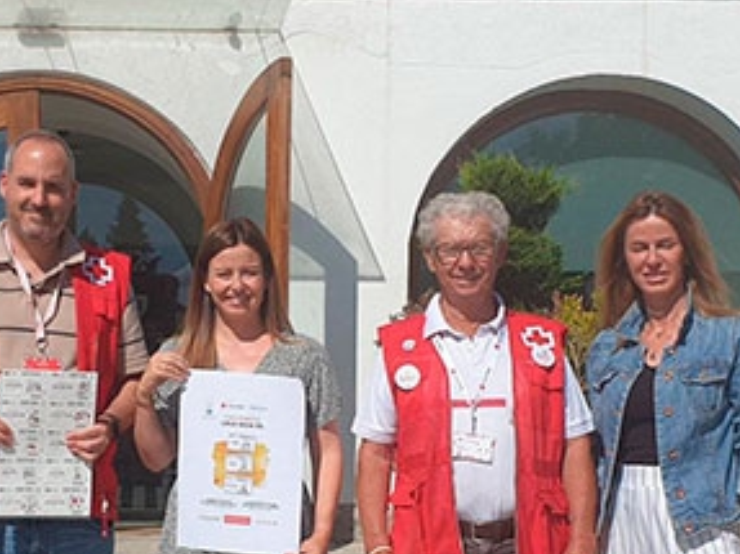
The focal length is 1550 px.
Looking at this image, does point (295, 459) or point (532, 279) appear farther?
point (532, 279)

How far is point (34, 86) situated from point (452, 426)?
721cm

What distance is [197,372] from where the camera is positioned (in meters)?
4.14

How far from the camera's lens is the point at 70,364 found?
426 cm

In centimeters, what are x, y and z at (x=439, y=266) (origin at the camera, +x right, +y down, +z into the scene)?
(19, -3, 435)

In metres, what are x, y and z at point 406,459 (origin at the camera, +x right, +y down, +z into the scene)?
(0.10, 0.50, 4.26)

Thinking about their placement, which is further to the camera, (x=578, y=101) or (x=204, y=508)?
(x=578, y=101)

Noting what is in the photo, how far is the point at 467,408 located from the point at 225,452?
0.67 meters

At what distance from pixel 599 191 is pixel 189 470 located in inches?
322

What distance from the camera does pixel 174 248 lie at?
1205 centimetres

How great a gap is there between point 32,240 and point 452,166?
7.47 metres

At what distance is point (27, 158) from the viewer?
14.0ft

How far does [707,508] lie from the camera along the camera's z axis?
4.27 m

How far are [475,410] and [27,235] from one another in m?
1.32

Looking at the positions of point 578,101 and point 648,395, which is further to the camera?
point 578,101

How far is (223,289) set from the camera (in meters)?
4.22

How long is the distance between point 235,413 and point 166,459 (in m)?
0.31

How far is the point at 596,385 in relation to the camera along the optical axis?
4527 mm

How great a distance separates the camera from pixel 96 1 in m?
10.2

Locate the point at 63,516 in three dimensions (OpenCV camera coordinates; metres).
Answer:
(-0.83, 0.65, 4.11)

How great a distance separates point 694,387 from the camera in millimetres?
4300
